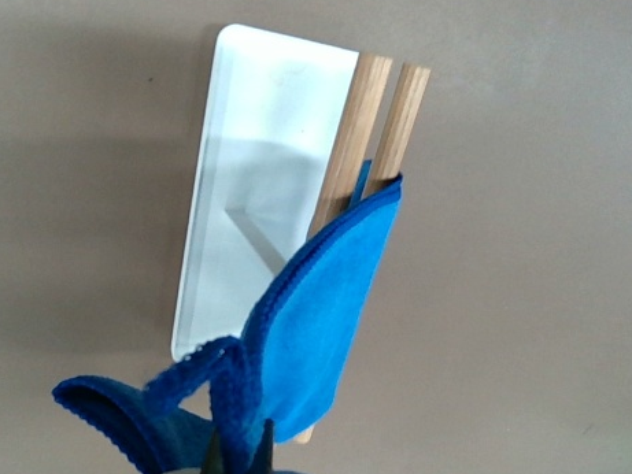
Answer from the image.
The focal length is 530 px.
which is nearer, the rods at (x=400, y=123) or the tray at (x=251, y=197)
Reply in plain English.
Between the rods at (x=400, y=123) and the tray at (x=251, y=197), the one closer to the camera is the rods.
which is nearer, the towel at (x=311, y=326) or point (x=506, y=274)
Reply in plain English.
Between the towel at (x=311, y=326) and point (x=506, y=274), the one closer to the camera is the towel at (x=311, y=326).
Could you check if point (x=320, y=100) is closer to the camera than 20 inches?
yes
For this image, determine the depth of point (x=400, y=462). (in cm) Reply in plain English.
The distance from the camera to point (x=400, y=462) is 56.1 centimetres.
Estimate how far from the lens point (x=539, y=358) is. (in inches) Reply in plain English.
The depth of point (x=539, y=358) is 23.1 inches.
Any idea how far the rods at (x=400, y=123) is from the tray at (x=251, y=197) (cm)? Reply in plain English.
The direct distance between the rods at (x=400, y=123) and the tray at (x=251, y=197) works out to 13.4 centimetres.
